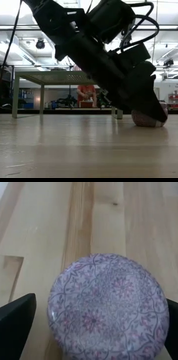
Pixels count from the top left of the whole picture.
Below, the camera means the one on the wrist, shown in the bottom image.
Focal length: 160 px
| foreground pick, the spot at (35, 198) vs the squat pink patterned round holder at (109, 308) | The squat pink patterned round holder at (109, 308) |
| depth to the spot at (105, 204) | 17 centimeters |
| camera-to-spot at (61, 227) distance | 15 centimeters |
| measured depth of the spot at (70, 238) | 15 centimeters |
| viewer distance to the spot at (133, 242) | 15 centimeters |
